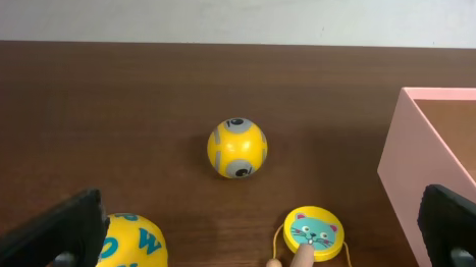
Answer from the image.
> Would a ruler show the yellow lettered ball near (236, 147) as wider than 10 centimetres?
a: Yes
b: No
b
